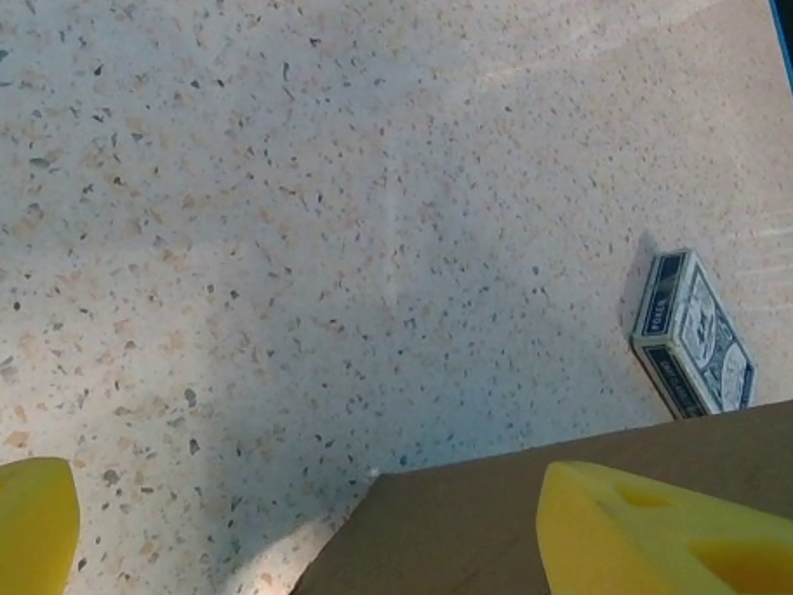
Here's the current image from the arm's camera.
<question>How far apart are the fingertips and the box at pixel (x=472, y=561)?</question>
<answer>It measures 2.6 inches.</answer>
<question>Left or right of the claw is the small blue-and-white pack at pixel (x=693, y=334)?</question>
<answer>right</answer>
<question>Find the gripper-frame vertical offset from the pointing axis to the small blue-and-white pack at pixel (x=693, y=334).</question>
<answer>You'd move 4.4 inches down.</answer>
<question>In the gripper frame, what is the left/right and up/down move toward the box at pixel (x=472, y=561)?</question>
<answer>Move 1.4 inches right and 1.9 inches down.</answer>
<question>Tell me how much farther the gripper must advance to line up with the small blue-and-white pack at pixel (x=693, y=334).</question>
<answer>About 8.1 inches, forward only.</answer>
